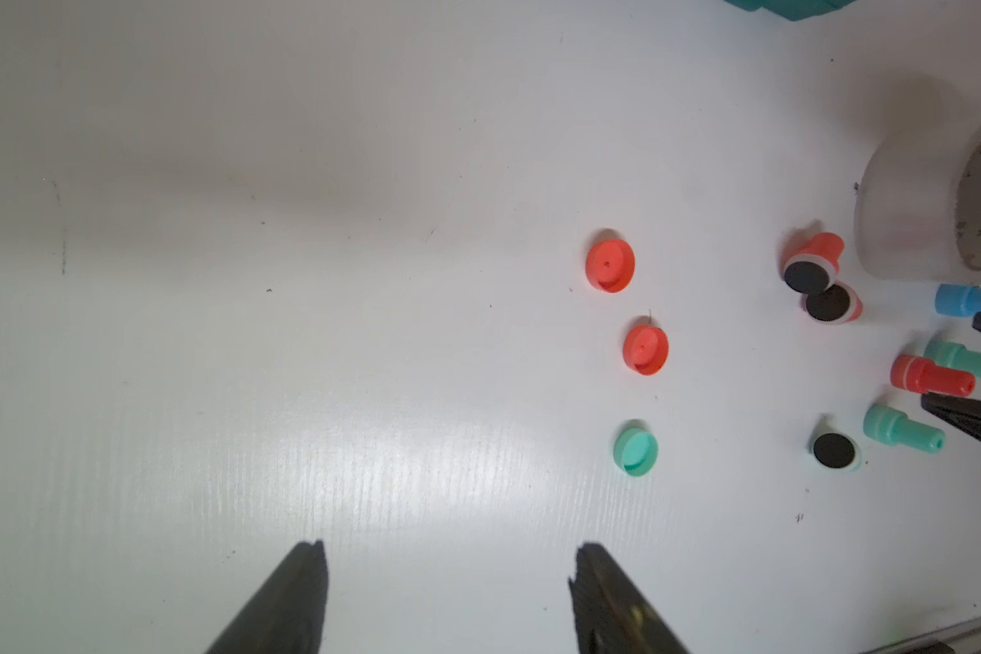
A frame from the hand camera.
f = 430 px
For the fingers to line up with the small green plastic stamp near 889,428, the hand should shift 32.9 cm to the right.
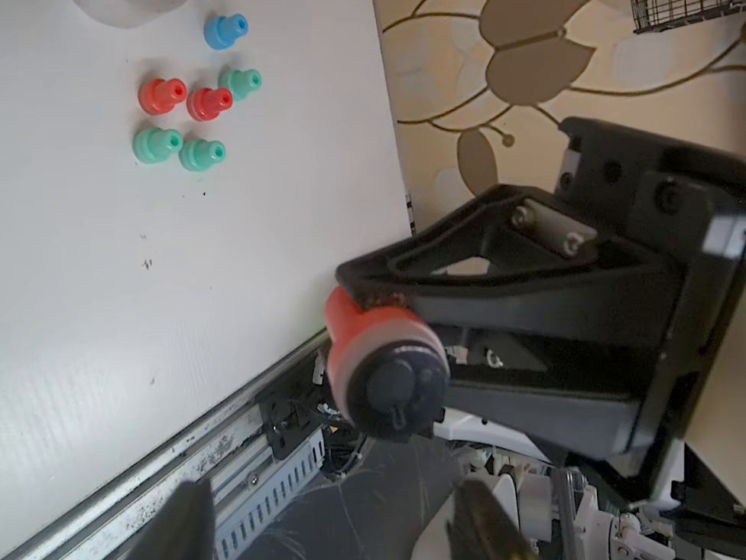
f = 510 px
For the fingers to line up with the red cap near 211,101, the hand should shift 10.4 cm to the left.
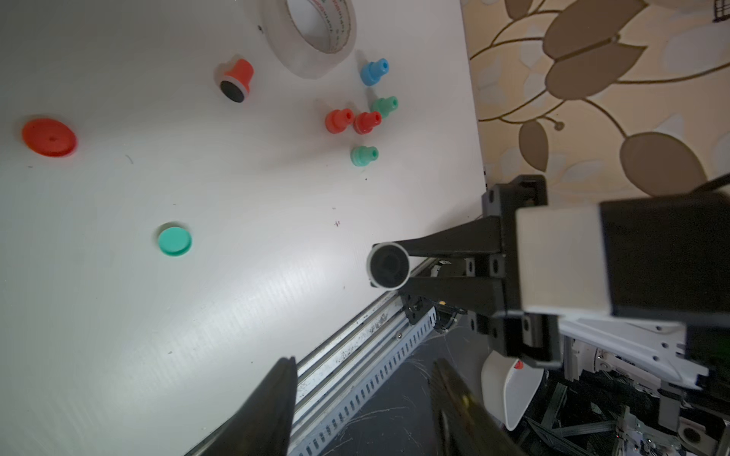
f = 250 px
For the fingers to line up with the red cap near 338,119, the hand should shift 3.2 cm to the left.
